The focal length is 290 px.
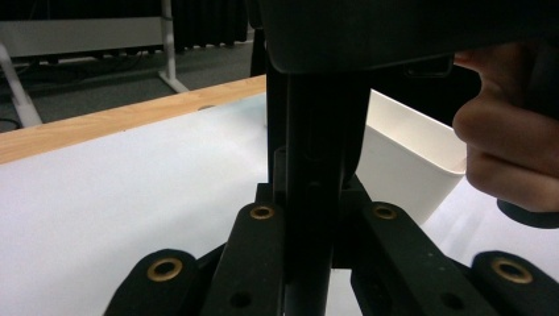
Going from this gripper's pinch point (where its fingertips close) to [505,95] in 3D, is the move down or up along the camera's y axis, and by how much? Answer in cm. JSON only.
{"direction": "up", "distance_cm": 2.7}

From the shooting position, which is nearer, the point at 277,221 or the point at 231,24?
the point at 277,221

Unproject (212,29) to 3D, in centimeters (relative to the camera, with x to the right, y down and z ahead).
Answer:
(-54.5, -105.9, 233.8)

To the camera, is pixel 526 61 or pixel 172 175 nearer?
pixel 526 61

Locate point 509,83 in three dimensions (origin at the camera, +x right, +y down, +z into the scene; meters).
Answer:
(0.091, -0.030, 0.113)

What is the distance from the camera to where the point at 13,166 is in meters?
0.31

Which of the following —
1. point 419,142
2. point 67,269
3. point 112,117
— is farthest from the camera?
point 112,117

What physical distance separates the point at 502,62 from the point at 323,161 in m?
0.10

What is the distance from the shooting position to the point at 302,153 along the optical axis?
0.209 feet

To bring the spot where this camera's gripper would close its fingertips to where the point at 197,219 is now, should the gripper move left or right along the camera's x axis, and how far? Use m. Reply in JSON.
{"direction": "left", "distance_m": 0.094}

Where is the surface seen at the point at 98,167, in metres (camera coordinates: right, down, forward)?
(-0.207, 0.011, 0.324)

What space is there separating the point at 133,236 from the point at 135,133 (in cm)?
17.2

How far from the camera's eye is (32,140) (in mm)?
371

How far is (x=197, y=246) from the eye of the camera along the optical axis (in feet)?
0.88

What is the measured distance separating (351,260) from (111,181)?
12.15 inches

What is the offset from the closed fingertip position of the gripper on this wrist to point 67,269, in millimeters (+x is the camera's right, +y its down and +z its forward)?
(-182, 88, 120)

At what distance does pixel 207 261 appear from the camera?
67 mm

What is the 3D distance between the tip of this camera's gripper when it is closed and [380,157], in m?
0.23

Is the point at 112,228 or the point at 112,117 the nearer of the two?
the point at 112,228

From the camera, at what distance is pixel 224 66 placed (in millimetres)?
2238

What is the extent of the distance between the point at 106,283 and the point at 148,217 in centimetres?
7.0

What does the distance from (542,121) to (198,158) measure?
13.06 inches

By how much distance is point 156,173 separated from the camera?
33.3cm

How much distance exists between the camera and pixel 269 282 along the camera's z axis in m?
0.05

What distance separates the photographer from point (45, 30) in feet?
4.25

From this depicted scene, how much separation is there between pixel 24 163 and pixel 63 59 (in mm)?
1956

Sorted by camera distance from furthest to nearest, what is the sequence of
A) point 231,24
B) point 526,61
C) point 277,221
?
point 231,24
point 526,61
point 277,221
